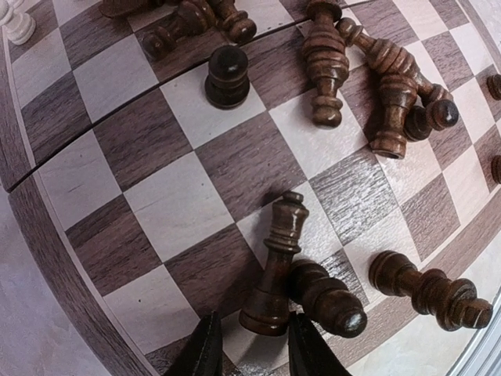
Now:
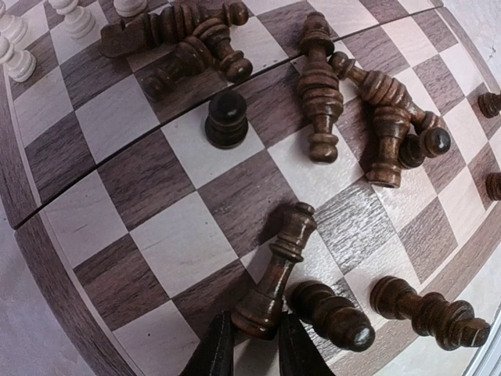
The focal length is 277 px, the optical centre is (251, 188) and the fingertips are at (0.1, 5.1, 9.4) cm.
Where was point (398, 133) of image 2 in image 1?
[405, 102]
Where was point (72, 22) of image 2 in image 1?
out of view
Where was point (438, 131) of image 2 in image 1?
[446, 103]
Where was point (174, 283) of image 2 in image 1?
[167, 246]
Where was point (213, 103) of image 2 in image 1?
[213, 58]
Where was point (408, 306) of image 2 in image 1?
[408, 283]
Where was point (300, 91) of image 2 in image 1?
[304, 53]
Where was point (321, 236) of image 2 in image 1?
[321, 203]
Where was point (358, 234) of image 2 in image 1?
[359, 204]
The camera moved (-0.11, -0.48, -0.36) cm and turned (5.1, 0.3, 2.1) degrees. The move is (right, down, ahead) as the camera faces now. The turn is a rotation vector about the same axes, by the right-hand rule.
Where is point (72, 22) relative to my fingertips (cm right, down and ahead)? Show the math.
Match in image 1: out of view, so can't triangulate
Depth by eye ≈ 9.4 cm
Right of the camera ≈ -8.4 cm
Down from the camera ≈ -7.8 cm
Offset = (right, down, depth) - fingertips = (-8.4, -7.8, 9.4) - (0.1, 5.1, 9.4) = (-8.5, -12.9, 0.0) cm
Between the fingers? no
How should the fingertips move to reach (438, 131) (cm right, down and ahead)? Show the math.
Match in image 1: (446, 103)
Lens distortion: too large to triangulate
Depth by eye ≈ 8.5 cm
Right of the camera ≈ 7.0 cm
Down from the camera ≈ -2.1 cm
Offset = (right, down, depth) - fingertips = (7.0, -2.1, 8.5) - (0.1, 5.1, 9.4) = (6.9, -7.2, -0.9) cm
Between the fingers? no
